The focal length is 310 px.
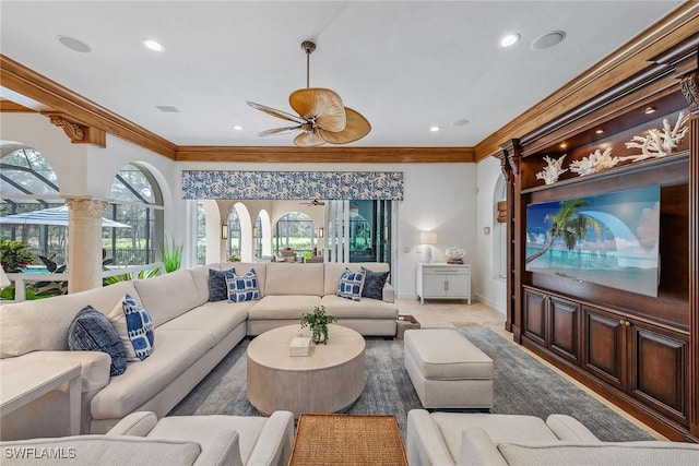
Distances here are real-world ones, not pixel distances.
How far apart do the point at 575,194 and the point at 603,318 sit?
1316mm

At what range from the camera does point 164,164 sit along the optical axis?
18.2ft

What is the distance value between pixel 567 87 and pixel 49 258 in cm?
689

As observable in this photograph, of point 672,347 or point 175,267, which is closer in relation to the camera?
point 672,347

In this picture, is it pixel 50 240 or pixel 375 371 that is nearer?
pixel 375 371

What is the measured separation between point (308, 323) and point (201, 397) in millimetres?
1023

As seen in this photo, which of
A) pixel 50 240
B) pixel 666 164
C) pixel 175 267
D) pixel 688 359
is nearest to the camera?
pixel 688 359

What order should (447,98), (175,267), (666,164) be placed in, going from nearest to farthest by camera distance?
(666,164) → (447,98) → (175,267)

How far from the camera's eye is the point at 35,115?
3912mm

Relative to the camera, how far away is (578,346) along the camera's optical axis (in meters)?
2.82

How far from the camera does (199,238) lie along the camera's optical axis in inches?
285

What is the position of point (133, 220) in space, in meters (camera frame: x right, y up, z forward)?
(-3.66, 0.20, 5.18)

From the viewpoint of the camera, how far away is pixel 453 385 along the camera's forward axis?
7.32 ft

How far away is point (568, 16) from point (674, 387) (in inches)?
104

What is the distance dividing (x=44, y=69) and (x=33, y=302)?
98.0 inches

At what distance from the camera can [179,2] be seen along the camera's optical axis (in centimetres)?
207

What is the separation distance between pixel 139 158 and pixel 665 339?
6.46m

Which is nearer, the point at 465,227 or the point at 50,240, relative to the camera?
the point at 50,240

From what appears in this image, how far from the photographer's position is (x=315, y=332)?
8.54ft

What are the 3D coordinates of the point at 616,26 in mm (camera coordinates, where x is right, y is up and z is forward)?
(2011, 1554, 2301)

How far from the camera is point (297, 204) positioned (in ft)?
30.4

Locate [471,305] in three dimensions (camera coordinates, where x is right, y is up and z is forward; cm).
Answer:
(222, -131, 557)

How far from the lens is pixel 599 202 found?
2.72 meters
